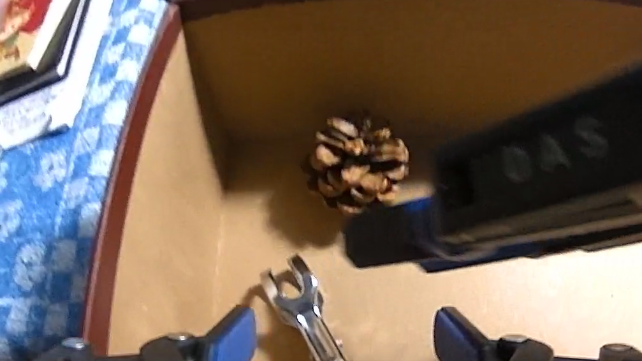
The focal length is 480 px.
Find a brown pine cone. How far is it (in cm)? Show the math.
Pixel: (356, 163)
Edges: (313, 146), (400, 181)
Size in pixels = √((400 - 313)² + (181 - 146)²) = 94 px
Physical size ≈ 4.5 cm
Depth = focal length × physical size / size in pixels = 480 × 4.5 / 94 = 23.0 cm
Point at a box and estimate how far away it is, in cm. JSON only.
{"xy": [210, 203], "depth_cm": 23.8}
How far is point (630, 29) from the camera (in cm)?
19.7
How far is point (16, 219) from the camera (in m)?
0.280
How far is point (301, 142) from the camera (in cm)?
26.2
